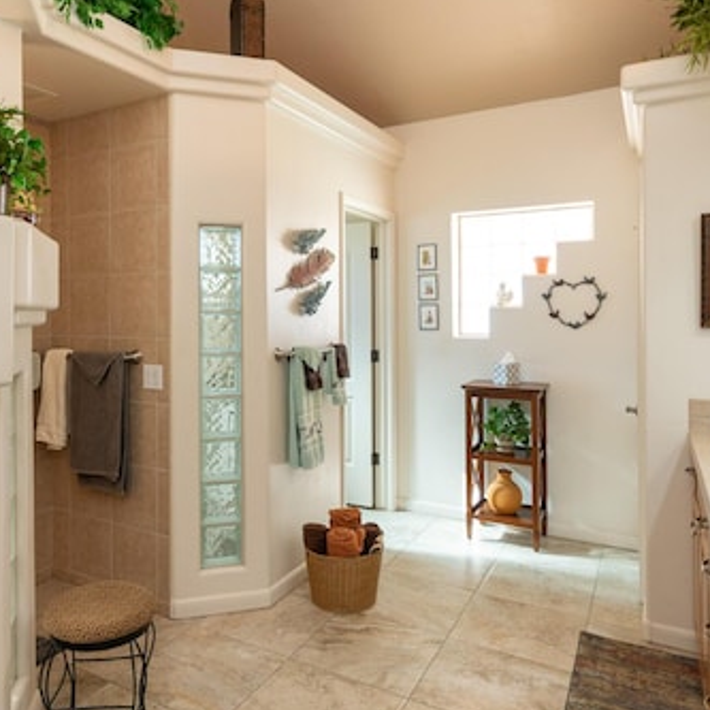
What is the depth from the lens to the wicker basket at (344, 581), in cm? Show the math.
Edges: (307, 581), (380, 581)
Physical span parallel to the image plane ≈ 34.1 cm
Span in pixels = 380 − 307 = 73 px
Focal length ≈ 610 px
Depth = focal length × physical span ÷ span in pixels = 610 × 34.1 ÷ 73 = 284.9 cm
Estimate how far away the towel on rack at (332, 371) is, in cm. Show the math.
Edges: (333, 344), (334, 405)
Physical span parallel to the image plane ≈ 33.1 cm
Span in pixels = √((334 − 333)² + (405 − 344)²) = 61 px
Depth = focal length × physical span ÷ span in pixels = 610 × 33.1 ÷ 61 = 331.0 cm
